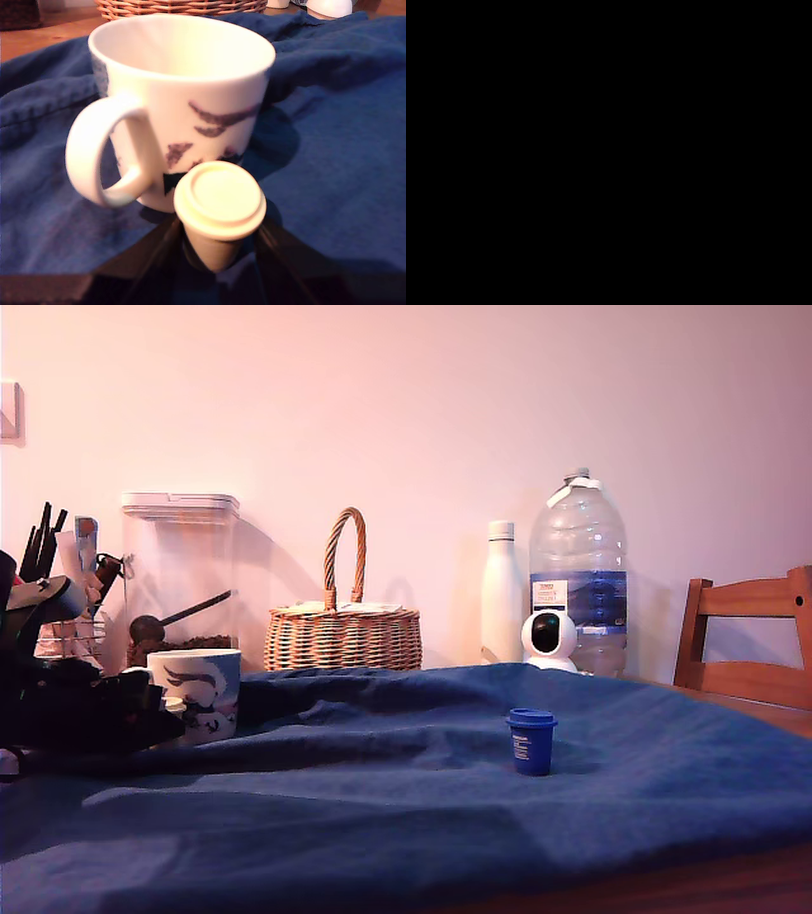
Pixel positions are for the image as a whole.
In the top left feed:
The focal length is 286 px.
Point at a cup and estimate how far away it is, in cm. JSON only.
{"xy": [184, 101], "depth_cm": 10.4}
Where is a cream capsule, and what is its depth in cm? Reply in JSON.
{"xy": [219, 201], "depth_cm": 10.3}
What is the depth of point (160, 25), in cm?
15.7
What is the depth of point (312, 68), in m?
0.222
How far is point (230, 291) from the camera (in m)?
0.120
